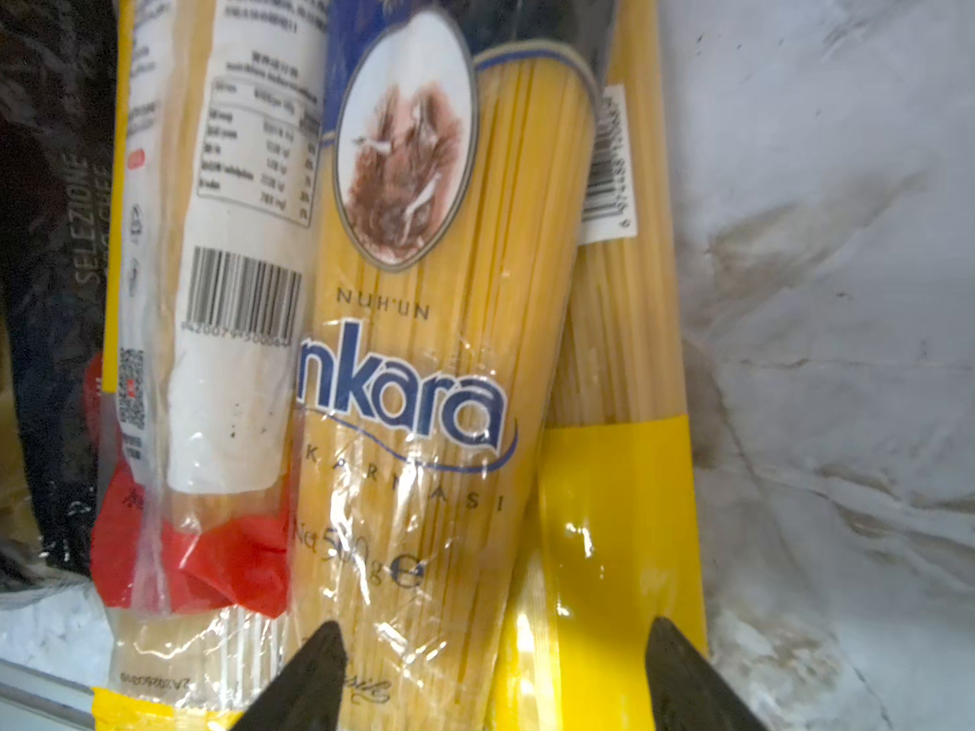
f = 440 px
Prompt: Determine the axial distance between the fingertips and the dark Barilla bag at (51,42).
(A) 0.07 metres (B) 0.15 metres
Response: B

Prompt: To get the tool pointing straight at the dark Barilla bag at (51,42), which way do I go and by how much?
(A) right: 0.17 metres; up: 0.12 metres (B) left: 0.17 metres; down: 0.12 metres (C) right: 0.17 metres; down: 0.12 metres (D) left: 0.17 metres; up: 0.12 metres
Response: D

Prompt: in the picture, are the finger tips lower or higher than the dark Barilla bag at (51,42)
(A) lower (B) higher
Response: A

